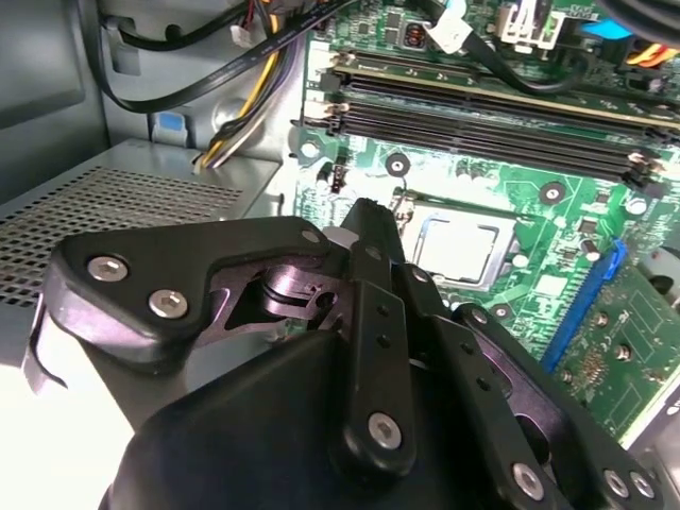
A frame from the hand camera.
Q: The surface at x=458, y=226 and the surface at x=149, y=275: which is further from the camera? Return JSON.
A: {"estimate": "surface at x=458, y=226"}
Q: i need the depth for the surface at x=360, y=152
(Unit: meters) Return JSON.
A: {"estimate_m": 0.205}
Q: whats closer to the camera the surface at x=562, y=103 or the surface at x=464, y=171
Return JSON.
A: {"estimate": "surface at x=562, y=103"}
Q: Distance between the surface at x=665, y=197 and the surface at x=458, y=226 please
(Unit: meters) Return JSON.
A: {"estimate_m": 0.094}
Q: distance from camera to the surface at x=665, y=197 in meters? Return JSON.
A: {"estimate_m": 0.193}
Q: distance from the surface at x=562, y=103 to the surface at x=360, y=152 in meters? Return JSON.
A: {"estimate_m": 0.089}
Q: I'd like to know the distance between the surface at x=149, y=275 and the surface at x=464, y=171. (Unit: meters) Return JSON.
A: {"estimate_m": 0.164}
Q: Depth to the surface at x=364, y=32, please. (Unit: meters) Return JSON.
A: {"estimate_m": 0.176}
